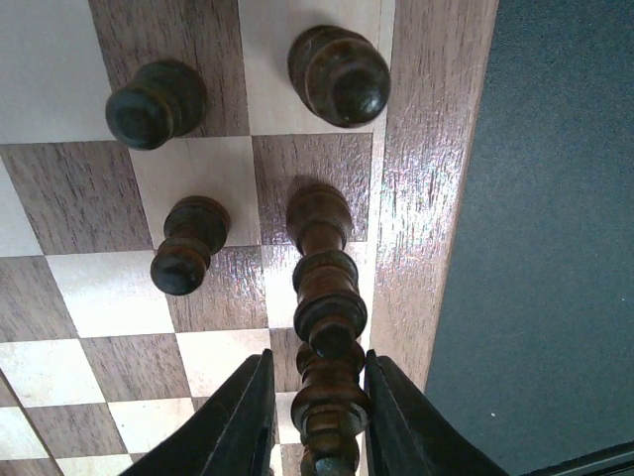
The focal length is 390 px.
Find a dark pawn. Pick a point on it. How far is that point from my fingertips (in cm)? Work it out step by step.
Where the fingertips would meet: at (321, 375), depth ≈ 9.6 cm
Dark pawn: at (340, 76), depth ≈ 5.0 cm
Ahead = object depth - fingertip depth = 5.0 - 9.6 = -4.6 cm
Right of the fingertips ≈ 0.2 cm
Down from the fingertips ≈ -5.4 cm
Straight-line distance = √(ahead² + right² + down²) = √((-4.6)² + 0.2² + (-5.4)²) = 7.1 cm
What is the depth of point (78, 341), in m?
0.122
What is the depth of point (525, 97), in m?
0.117
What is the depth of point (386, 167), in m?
0.100
